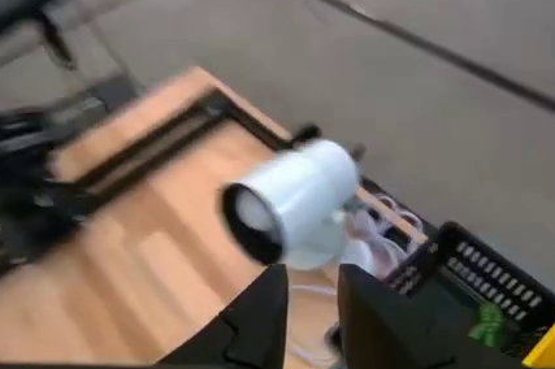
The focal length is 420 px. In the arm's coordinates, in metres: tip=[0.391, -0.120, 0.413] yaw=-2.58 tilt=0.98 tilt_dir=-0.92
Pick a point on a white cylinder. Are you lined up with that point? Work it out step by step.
White cylinder: at (291, 207)
Going straight down, the gripper lands: below the picture
Error right in the picture ≈ -0.026 m
Error up in the picture ≈ 0.211 m
Picture right, in the arm's axes = (cos(yaw), sin(yaw)) = (cos(-2.58), sin(-2.58)) = (-0.846, -0.533)
Picture up, in the arm's axes = (-sin(yaw), cos(yaw)) = (0.533, -0.846)
Move = error right × picture right + error up × picture up = -0.026 × (-0.846, -0.533) + 0.211 × (0.533, -0.846) = (0.134, -0.165) m
Target = tip + move = (0.391, -0.120) + (0.134, -0.165) = (0.525, -0.285) m
Distance to move = √(0.134² + (-0.165)²) = 0.213 m
Lined up (within 0.02 m)? 0.213 ≥ 0.02, so no
